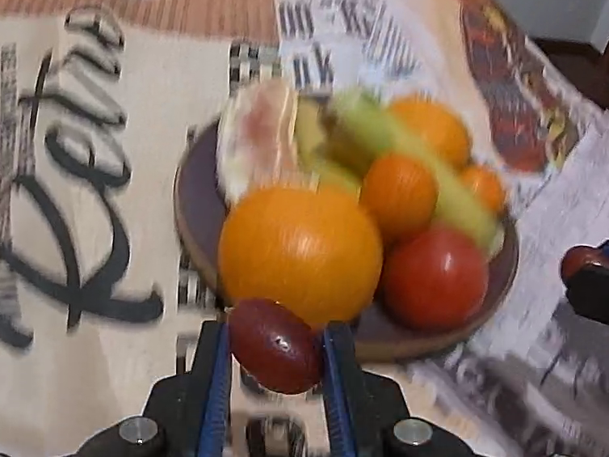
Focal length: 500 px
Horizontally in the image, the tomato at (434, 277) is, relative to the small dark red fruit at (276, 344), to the right.
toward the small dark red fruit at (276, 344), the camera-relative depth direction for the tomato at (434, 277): closer
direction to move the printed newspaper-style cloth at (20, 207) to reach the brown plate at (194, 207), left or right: right
